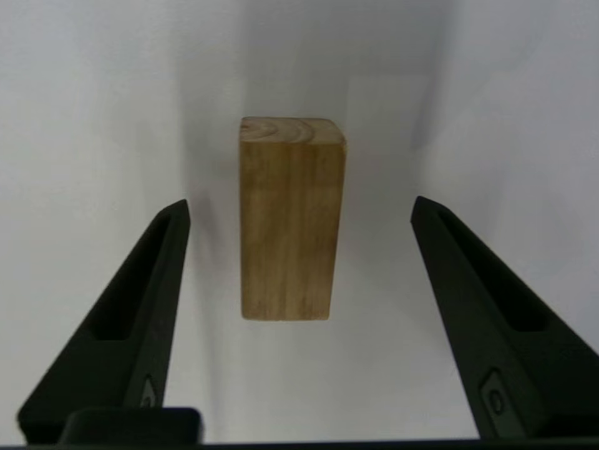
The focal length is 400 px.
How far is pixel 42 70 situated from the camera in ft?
0.386

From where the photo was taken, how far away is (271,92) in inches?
4.98

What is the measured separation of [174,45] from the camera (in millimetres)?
118

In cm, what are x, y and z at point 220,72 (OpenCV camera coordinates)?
(-2.4, -4.7, 12.2)

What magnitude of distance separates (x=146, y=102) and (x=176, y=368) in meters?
0.117

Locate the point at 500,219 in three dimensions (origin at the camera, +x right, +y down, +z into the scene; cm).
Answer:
(7.5, -0.2, 15.4)

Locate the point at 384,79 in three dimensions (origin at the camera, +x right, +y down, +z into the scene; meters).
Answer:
(0.026, -0.045, 0.127)

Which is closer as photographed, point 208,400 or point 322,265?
point 322,265

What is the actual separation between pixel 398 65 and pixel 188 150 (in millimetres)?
72

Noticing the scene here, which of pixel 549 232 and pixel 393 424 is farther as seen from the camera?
pixel 393 424

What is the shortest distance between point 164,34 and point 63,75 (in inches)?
1.35

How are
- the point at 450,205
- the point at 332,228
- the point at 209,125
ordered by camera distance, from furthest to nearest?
the point at 450,205 → the point at 209,125 → the point at 332,228

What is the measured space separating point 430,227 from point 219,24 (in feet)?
0.275

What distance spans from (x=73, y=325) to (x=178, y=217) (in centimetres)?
9.2

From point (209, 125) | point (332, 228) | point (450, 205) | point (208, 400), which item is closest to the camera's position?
point (332, 228)

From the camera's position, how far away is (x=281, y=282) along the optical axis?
11.3 centimetres

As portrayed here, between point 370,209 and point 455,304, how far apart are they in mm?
56

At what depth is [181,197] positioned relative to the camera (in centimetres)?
14.0

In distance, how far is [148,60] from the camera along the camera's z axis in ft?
0.391

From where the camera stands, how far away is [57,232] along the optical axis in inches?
5.61

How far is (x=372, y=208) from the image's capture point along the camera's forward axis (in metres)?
0.148

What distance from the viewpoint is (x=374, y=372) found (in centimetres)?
18.7

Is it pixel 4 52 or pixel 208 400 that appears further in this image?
pixel 208 400
